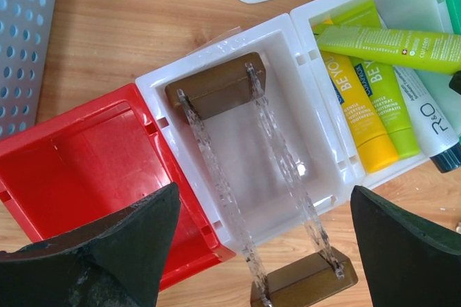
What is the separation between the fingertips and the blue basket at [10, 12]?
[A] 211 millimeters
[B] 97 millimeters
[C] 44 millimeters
A
